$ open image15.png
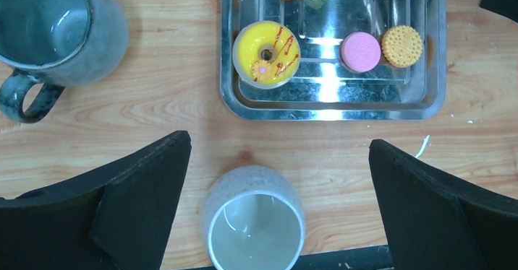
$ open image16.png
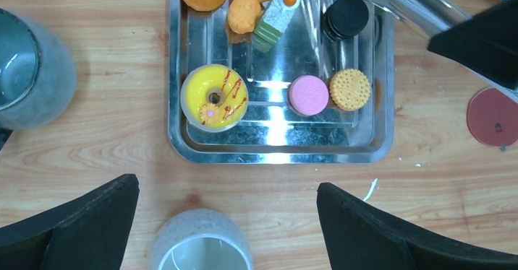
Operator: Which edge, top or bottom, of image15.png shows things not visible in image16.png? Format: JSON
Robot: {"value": "bottom"}
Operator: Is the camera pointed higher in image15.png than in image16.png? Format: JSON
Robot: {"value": "no"}
